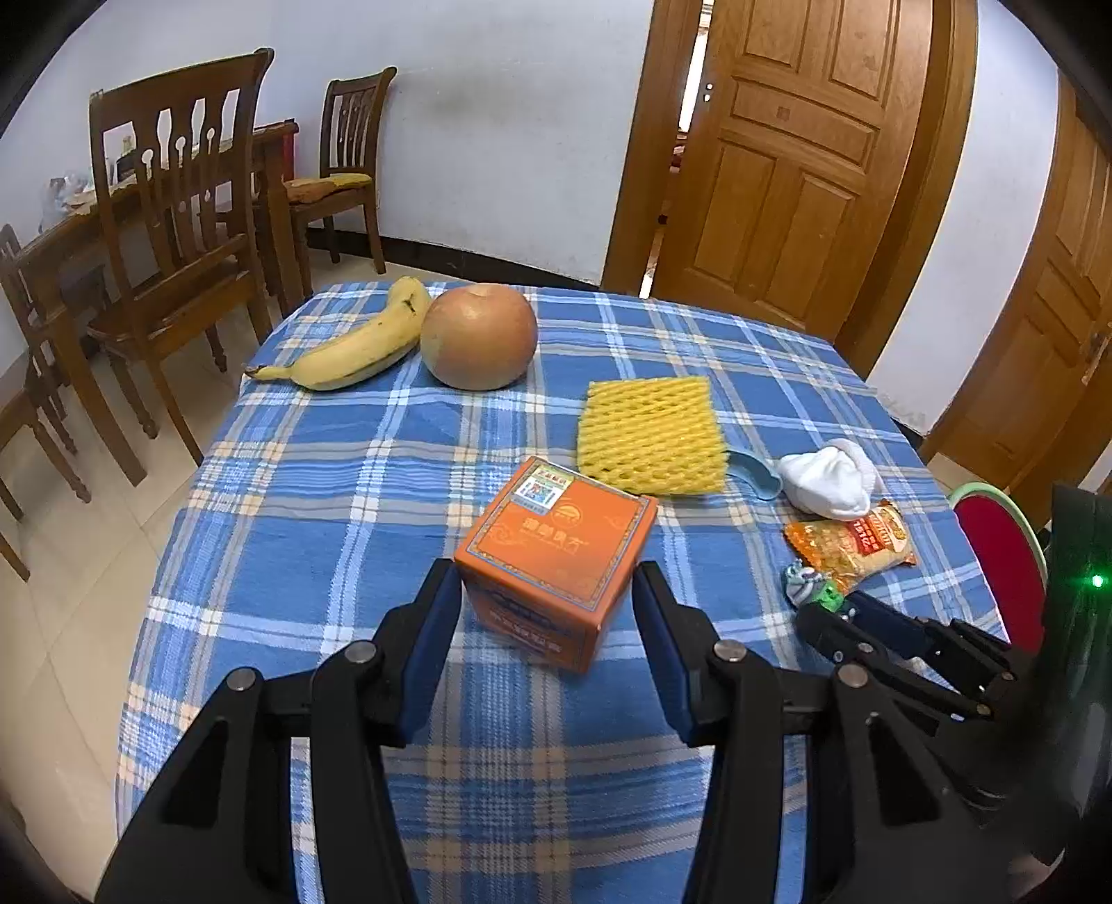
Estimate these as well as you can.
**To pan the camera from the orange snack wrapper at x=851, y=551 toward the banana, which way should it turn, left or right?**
left

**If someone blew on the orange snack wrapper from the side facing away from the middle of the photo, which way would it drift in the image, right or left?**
left

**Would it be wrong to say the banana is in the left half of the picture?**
no

